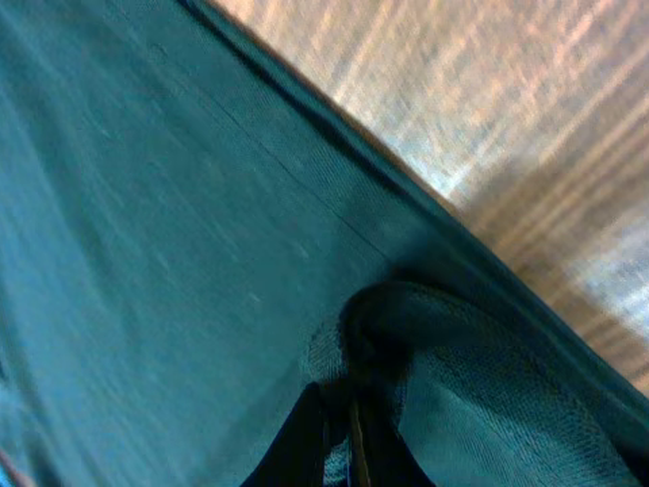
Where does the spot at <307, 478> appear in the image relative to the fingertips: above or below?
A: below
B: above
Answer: A
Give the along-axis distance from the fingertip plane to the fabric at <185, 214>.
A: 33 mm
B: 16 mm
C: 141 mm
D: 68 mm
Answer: D
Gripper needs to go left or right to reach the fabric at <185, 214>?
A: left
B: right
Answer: A
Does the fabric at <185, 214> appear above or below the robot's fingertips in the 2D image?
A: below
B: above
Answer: B
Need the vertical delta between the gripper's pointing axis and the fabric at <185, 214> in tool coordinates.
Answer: 17 mm up
